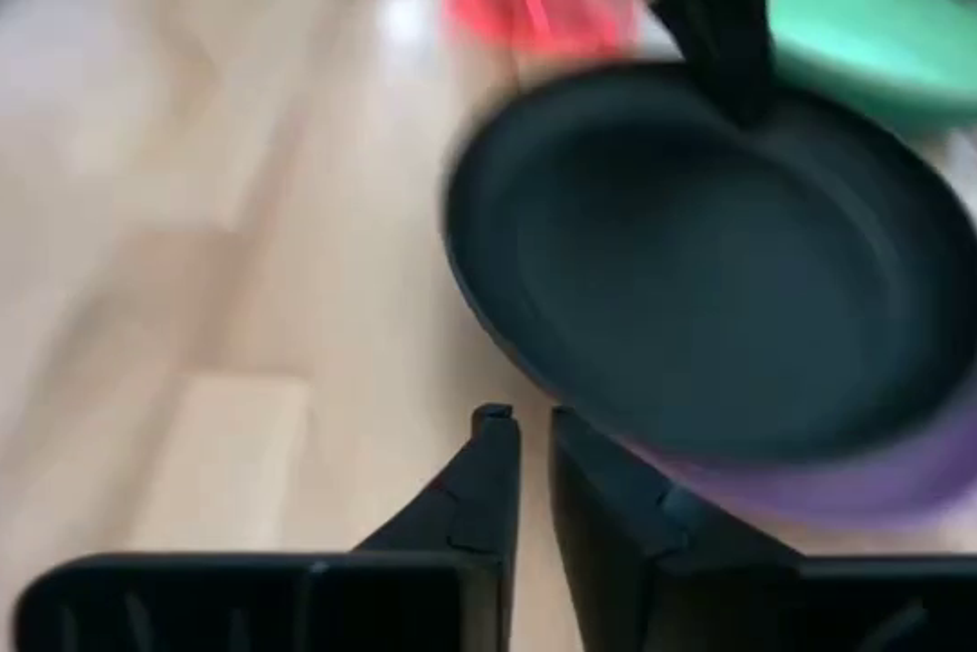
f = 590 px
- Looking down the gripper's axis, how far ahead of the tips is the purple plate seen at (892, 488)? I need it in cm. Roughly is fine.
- about 7 centimeters
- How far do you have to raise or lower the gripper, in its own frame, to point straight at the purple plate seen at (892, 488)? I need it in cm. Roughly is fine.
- down by 6 centimeters
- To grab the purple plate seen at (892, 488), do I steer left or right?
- right
